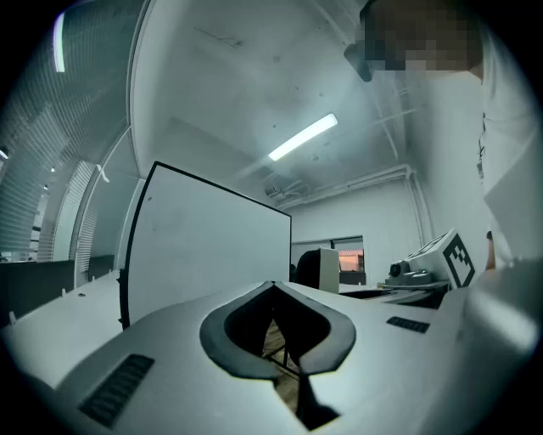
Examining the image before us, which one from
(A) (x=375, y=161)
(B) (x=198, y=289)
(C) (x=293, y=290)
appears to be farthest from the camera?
(A) (x=375, y=161)

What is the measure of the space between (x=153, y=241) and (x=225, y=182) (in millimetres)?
2512

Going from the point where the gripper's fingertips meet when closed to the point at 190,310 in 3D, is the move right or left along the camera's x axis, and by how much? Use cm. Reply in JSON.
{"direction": "left", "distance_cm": 5.5}

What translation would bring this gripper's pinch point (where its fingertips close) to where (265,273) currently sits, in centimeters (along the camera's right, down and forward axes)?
(-5.7, 36.8, 82.4)

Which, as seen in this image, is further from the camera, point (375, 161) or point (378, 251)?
point (375, 161)

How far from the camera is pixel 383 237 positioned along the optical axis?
6.688ft

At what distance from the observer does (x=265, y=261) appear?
95.6 centimetres

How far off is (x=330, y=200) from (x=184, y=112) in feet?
12.40

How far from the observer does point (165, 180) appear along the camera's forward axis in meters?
0.56

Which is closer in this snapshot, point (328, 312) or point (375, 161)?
point (328, 312)

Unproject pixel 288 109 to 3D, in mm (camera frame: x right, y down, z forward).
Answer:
(296, -1958, 1886)

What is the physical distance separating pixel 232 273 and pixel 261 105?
2.60 metres

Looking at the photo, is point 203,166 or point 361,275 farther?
point 203,166

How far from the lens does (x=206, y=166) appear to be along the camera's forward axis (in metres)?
2.46

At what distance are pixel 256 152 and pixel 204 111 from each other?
1459mm

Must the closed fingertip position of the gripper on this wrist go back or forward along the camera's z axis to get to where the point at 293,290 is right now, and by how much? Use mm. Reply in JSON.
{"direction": "back", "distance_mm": 22}

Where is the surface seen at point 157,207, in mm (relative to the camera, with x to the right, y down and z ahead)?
(-570, -52, 515)

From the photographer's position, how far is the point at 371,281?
6.403 feet

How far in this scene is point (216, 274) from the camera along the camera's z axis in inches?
26.63

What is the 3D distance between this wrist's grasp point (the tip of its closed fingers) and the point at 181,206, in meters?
0.71

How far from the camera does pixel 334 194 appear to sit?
2852mm

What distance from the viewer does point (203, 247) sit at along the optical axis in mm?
655

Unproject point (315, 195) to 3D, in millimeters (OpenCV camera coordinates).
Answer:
(1099, -562, 3108)

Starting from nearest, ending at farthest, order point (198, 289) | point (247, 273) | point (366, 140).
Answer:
1. point (198, 289)
2. point (247, 273)
3. point (366, 140)

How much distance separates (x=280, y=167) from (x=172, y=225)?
2.73 m

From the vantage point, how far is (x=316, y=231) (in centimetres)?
311.2

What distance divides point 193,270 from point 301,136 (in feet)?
6.32
